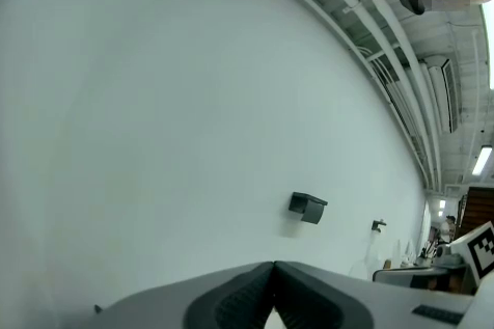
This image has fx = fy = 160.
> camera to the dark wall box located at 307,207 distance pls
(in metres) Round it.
0.73 m.
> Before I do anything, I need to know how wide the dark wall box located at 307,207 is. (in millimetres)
About 124 mm across.
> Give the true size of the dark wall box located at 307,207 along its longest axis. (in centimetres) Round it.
Around 18 cm, longest side.
